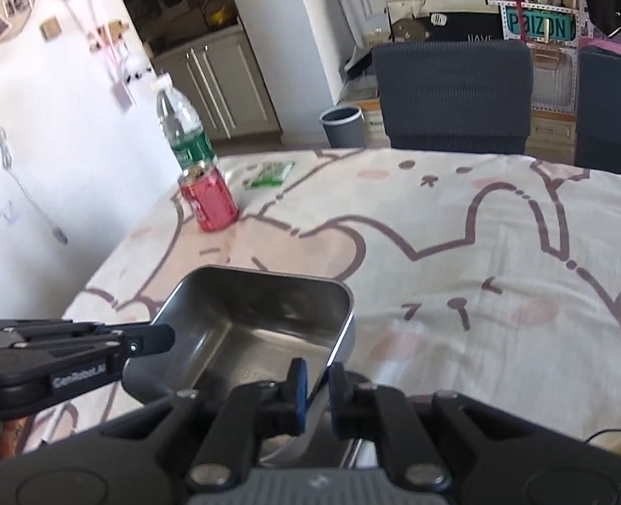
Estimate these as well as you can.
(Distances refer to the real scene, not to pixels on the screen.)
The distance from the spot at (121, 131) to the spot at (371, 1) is 188.5 cm.
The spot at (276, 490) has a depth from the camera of 5.0 cm.
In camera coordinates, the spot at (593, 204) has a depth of 36.6 cm.
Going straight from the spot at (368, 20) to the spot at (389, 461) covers 259.4 cm.
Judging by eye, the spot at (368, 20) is 205.6 cm from the camera.
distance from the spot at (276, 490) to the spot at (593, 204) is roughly 50.4 cm
